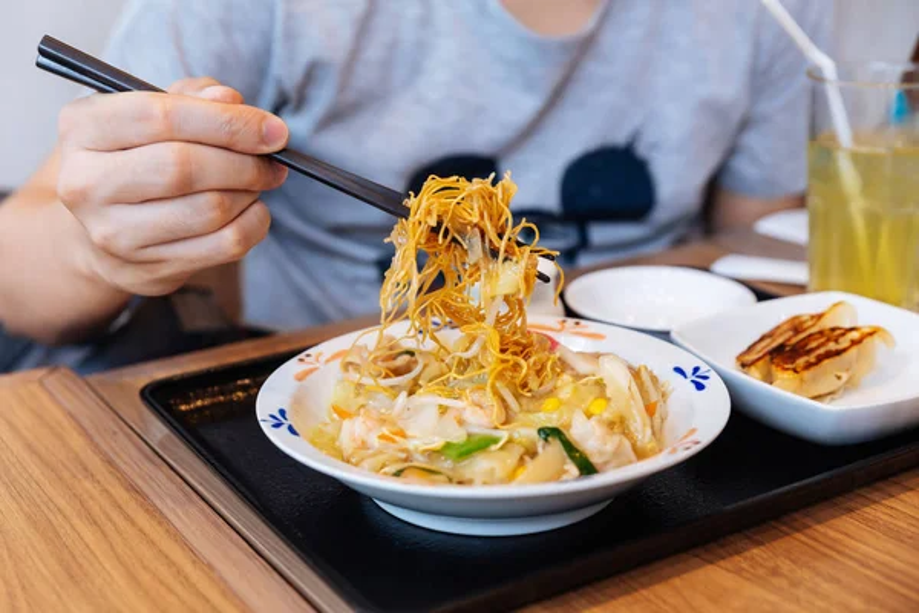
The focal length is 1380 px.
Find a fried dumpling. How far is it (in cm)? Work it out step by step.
Position in the image: (791, 336)
Edges: (740, 367), (850, 305)
Apparent span = √((850 − 740)² + (367 − 305)²) = 126 px
Real span ≈ 6.2 cm
Depth = focal length × real span / apparent span = 1380 × 6.2 / 126 = 67.9 cm
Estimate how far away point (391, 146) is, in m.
0.945
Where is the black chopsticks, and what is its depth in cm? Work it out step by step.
Position in the image: (293, 160)
Edges: (40, 49), (546, 275)
Apparent span = √((546 − 40)² + (275 − 49)²) = 554 px
Real span ≈ 25.2 cm
Depth = focal length × real span / apparent span = 1380 × 25.2 / 554 = 62.8 cm
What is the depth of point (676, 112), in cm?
103.3
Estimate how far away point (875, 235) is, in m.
0.793
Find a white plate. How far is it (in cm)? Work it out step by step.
Position in the image: (500, 504)
Edges: (279, 445), (725, 422)
Apparent span = √((725 − 279)² + (445 − 422)²) = 447 px
Real span ≈ 18.1 cm
Depth = focal length × real span / apparent span = 1380 × 18.1 / 447 = 55.9 cm
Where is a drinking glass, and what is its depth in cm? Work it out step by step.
Position in the image: (866, 184)
Edges: (866, 65), (866, 295)
Apparent span = 295 − 65 = 230 px
Real span ≈ 13.2 cm
Depth = focal length × real span / apparent span = 1380 × 13.2 / 230 = 79.2 cm
